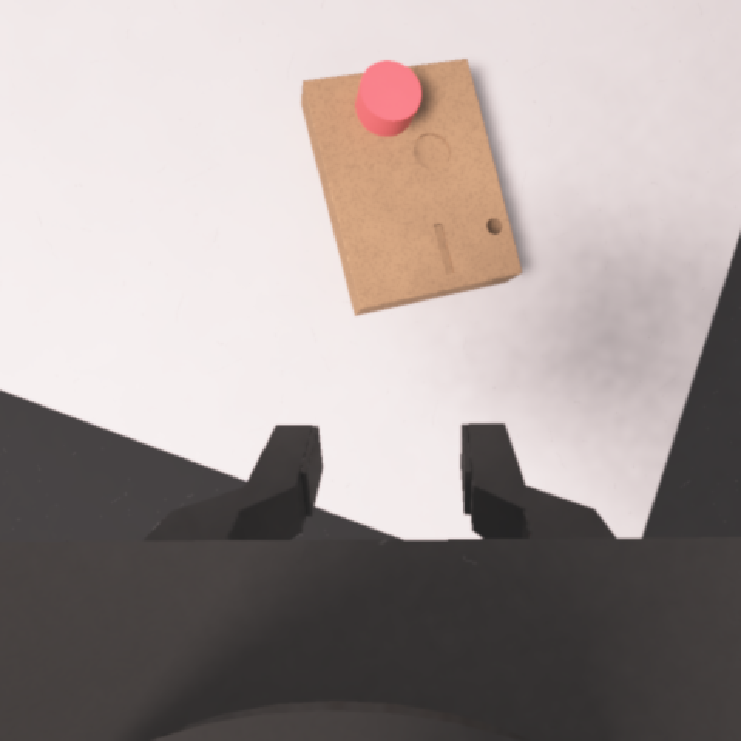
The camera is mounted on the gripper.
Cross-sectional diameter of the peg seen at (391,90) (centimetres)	4.0
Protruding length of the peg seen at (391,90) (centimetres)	2.5
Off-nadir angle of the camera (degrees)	9
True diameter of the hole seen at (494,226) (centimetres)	1.1
